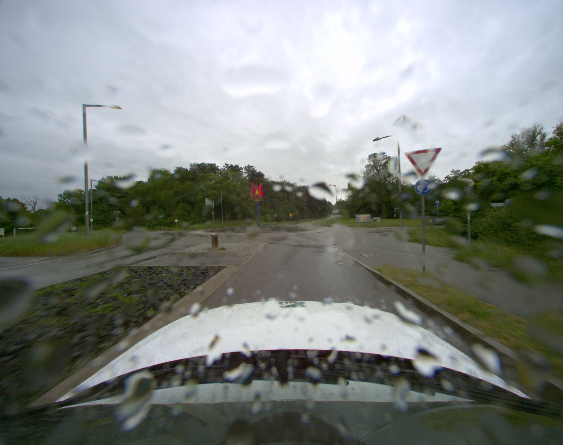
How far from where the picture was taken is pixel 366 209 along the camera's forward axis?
78379 millimetres

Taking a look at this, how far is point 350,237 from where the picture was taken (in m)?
18.2

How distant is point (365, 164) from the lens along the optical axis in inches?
234

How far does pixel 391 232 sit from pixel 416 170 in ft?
58.7

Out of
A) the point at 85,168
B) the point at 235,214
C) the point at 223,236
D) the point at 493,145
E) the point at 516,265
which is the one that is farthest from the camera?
the point at 235,214

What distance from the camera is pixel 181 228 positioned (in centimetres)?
4387

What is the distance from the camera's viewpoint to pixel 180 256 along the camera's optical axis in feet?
31.1

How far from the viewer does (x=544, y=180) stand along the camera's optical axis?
17168 millimetres

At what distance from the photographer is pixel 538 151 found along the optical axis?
2662cm

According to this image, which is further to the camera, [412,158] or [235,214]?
[235,214]

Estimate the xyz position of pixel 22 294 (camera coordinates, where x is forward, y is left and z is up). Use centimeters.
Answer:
(411, 513, -142)

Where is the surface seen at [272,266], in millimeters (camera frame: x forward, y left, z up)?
(7267, 465, -1552)

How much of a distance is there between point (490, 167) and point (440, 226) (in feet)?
23.4

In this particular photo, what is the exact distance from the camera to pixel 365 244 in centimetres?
1300

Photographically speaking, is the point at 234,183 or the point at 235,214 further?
the point at 235,214

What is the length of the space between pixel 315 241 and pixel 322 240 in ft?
3.37

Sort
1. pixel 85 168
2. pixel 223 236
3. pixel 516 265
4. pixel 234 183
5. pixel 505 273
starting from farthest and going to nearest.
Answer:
pixel 234 183 → pixel 223 236 → pixel 85 168 → pixel 516 265 → pixel 505 273

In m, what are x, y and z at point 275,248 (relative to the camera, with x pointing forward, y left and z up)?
(12.27, 0.59, -1.55)

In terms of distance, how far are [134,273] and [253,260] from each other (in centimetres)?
393

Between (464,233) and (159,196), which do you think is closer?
(464,233)

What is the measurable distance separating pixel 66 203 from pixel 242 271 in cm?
7426

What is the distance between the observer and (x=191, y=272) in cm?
564

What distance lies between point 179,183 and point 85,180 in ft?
190
